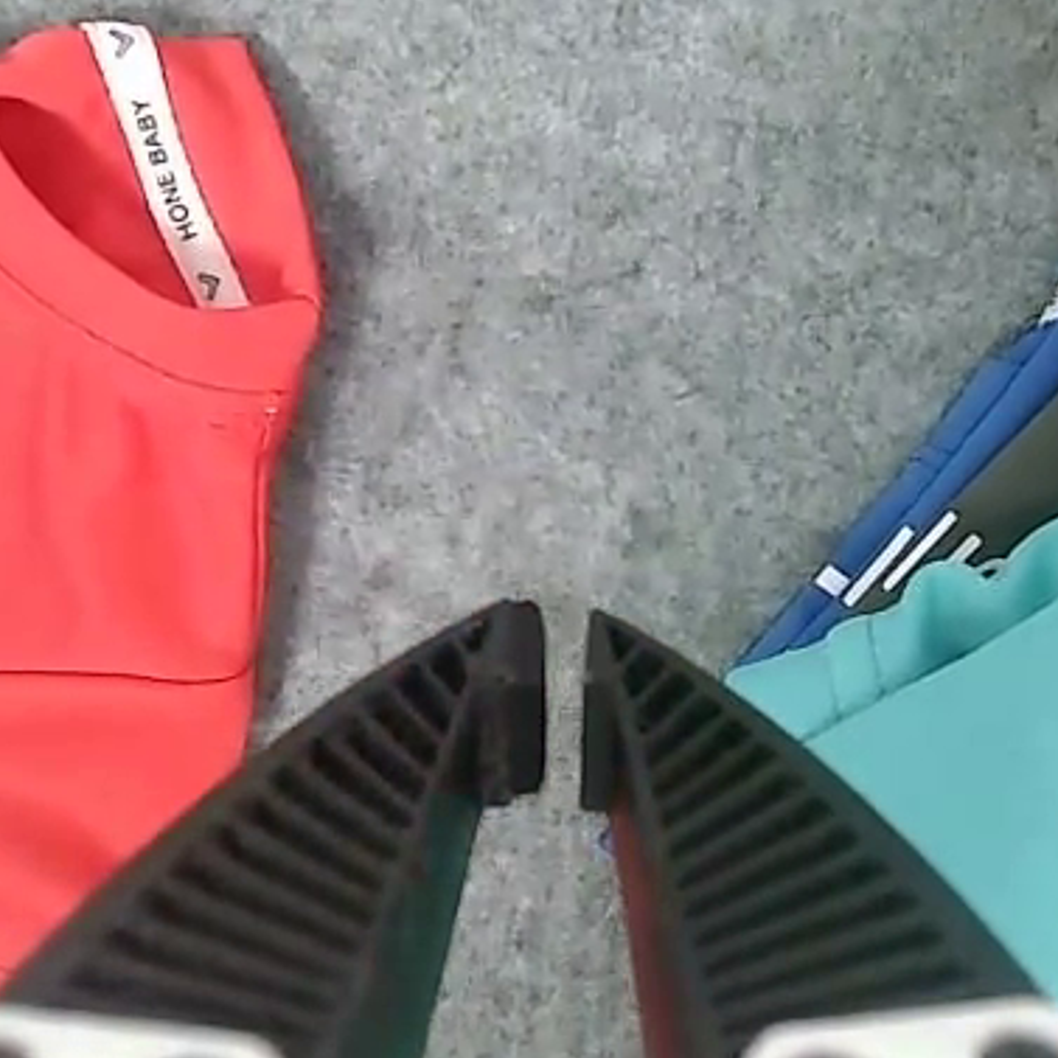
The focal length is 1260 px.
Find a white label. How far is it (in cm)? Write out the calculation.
Position in the image: (130, 57)
Opposite edges: (115, 23), (217, 306)
Span in the image = √((217 − 115)² + (306 − 23)²) = 301 px
Physical span ≈ 5.2 cm
Distance = focal length × physical span / span in the image = 1260 × 5.2 / 301 = 21.8 cm
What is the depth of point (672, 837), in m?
0.096
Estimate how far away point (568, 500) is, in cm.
25.3
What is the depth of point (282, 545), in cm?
25.2
